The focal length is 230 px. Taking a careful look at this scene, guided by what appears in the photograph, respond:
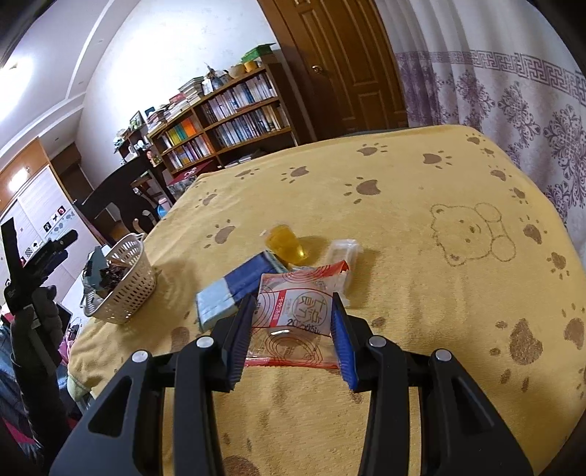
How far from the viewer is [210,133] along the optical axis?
1.788 meters

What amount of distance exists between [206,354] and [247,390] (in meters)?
0.141

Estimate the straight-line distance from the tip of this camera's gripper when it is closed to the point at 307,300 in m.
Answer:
0.022

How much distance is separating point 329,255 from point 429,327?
0.127 meters

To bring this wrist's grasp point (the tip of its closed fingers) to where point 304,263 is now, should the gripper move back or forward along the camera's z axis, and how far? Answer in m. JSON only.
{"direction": "forward", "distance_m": 0.133}

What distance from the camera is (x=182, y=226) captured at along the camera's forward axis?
18.05 inches

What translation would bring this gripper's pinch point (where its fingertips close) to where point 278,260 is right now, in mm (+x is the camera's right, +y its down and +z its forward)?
(-17, -14, 138)

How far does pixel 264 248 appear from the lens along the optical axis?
1.015ft

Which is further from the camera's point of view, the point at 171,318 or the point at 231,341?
the point at 171,318

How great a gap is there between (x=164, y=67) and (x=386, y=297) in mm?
2678

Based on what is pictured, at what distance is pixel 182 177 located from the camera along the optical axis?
1.910 metres

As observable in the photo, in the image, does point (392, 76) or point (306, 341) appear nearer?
point (306, 341)

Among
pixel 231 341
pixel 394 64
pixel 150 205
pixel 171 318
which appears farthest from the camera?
pixel 394 64

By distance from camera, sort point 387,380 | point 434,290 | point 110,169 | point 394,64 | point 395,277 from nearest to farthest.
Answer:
point 387,380, point 434,290, point 395,277, point 394,64, point 110,169

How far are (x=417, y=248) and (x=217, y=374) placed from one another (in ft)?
0.732

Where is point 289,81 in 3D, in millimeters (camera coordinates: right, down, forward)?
(-18, -1232, 1416)

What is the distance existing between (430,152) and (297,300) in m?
0.387

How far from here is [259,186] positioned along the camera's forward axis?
0.457 metres

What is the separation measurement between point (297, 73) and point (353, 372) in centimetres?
185.9

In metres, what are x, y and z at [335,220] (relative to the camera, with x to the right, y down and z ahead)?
(0.059, -0.028, 0.297)

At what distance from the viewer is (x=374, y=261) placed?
225 millimetres

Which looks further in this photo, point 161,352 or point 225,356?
point 161,352

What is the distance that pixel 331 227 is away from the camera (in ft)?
0.949

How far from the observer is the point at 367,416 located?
0.402 ft

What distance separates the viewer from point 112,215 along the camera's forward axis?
14.201ft

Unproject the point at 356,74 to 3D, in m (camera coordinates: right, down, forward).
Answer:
(0.466, -1.198, 1.242)

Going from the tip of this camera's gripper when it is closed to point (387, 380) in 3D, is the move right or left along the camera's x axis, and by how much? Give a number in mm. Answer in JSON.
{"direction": "right", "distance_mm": 28}
